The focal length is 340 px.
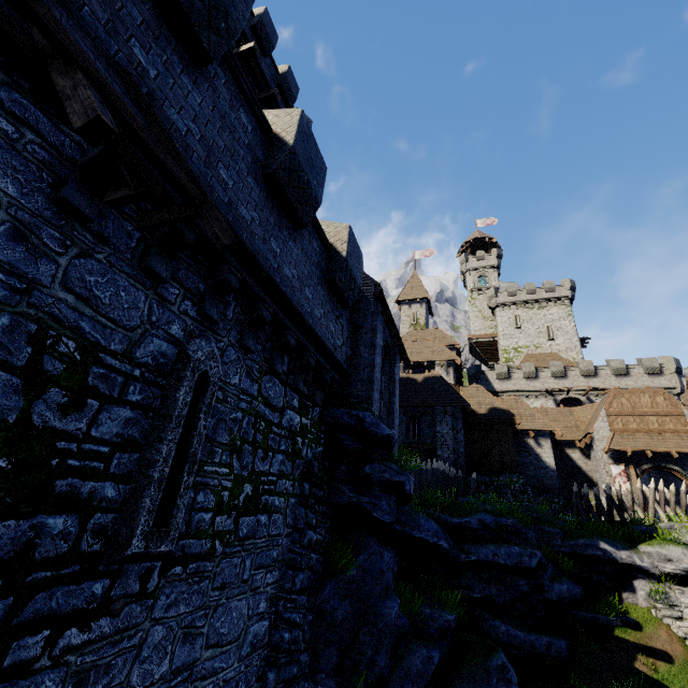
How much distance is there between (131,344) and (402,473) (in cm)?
785

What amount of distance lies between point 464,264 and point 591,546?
52746 mm

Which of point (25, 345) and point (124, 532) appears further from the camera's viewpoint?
point (124, 532)

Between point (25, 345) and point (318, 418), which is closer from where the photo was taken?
point (25, 345)

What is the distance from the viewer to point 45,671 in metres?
2.93

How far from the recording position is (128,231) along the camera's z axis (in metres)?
3.95

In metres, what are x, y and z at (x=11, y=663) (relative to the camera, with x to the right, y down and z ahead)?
(-2.63, 2.53, 2.72)

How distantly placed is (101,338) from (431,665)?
10.5 m

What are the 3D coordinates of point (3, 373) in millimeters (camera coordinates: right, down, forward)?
(-2768, 241, 2799)

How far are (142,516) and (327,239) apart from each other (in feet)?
23.5

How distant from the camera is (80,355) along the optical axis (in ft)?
11.0

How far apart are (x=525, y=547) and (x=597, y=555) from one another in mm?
5048

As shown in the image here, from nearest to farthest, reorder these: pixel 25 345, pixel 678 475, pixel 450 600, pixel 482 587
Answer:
pixel 25 345 < pixel 450 600 < pixel 482 587 < pixel 678 475

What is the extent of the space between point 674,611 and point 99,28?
22982mm

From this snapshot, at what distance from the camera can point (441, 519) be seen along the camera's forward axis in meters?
12.1

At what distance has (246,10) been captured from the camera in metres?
4.95

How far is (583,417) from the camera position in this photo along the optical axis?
28297 millimetres

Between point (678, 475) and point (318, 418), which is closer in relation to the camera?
point (318, 418)

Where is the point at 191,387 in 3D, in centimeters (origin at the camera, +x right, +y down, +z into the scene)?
(-200, 57, 452)

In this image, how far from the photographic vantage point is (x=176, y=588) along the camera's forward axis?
4.25 meters

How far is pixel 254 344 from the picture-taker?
19.5ft

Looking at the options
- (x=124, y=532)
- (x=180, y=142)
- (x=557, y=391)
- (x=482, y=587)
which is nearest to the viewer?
(x=124, y=532)

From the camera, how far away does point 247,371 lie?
5.94 meters
